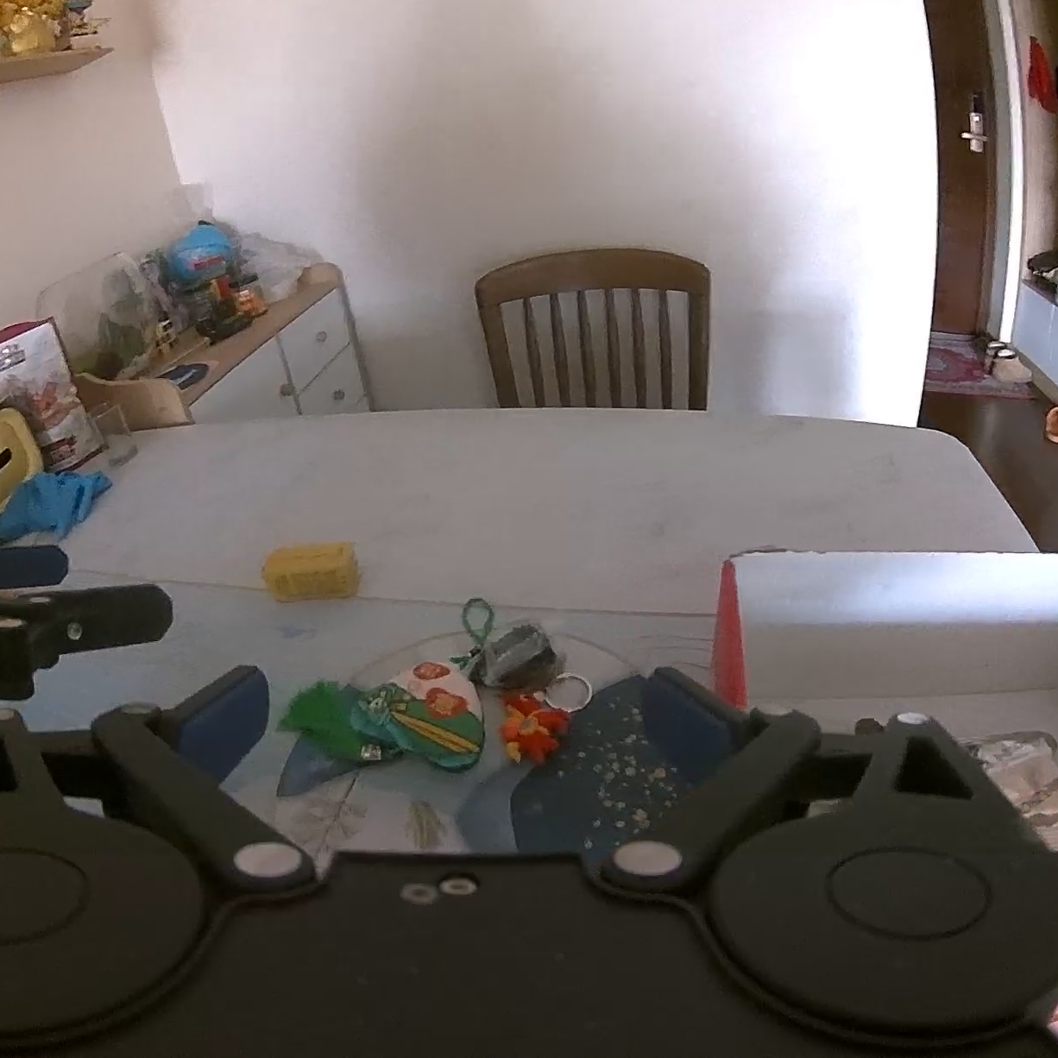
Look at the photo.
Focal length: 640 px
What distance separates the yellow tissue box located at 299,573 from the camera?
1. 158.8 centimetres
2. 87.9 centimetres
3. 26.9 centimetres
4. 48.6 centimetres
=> 4.
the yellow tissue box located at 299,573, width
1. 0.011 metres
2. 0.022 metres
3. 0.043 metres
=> 3.
